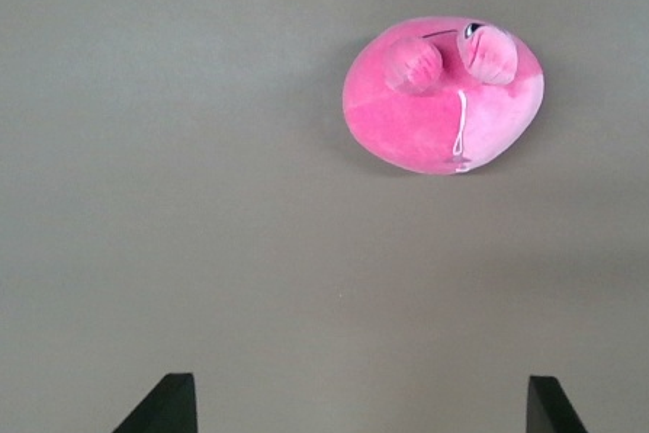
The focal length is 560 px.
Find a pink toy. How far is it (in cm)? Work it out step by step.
Location: (445, 95)
Edges: (343, 96), (543, 96)
Size in pixels = 543 - 343 = 200 px
True size ≈ 18.8 cm
Depth = focal length * true size / size in pixels = 560 * 18.8 / 200 = 52.6 cm
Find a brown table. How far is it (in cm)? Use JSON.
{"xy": [145, 61], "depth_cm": 62.5}
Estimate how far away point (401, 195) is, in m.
0.640
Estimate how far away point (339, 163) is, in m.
0.636
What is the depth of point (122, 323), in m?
0.675
